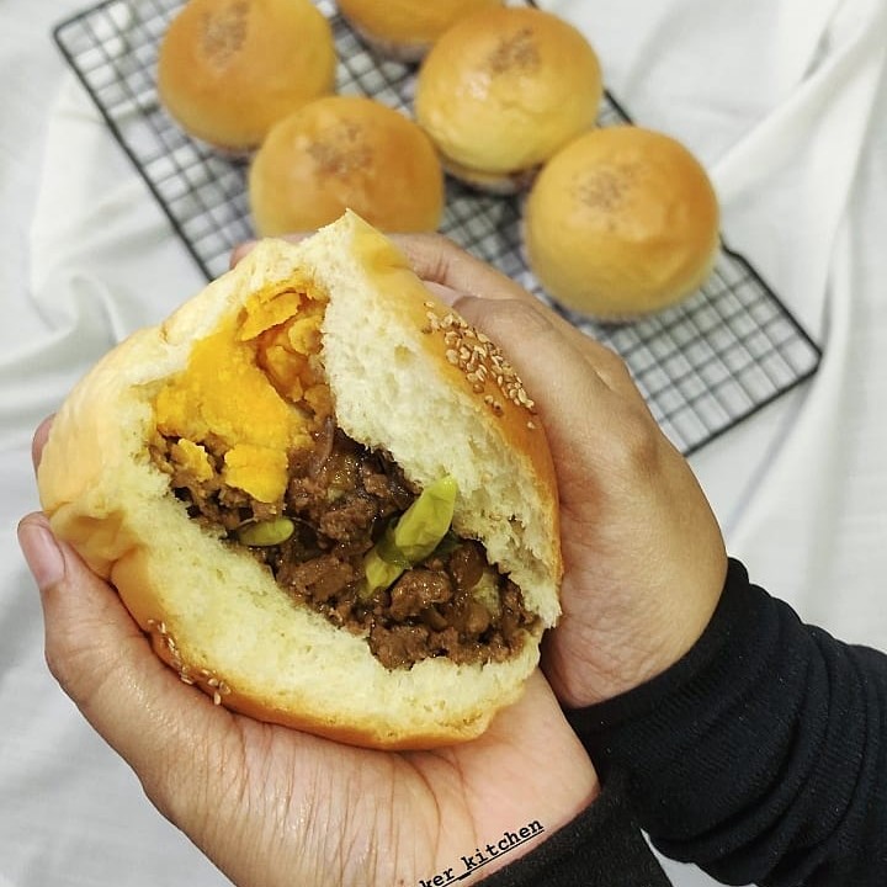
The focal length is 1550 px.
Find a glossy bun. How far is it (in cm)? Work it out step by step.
Pixel: (622, 224)
Edge pixels: (531, 266), (708, 180)
Size in pixels = sqrt((708 - 531)^2 + (266 - 180)^2) = 197 px
Actual size ≈ 8.5 cm
Depth = focal length * actual size / size in pixels = 1550 * 8.5 / 197 = 66.9 cm
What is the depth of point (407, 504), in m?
0.47
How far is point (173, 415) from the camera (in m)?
0.45
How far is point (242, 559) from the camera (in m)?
0.47
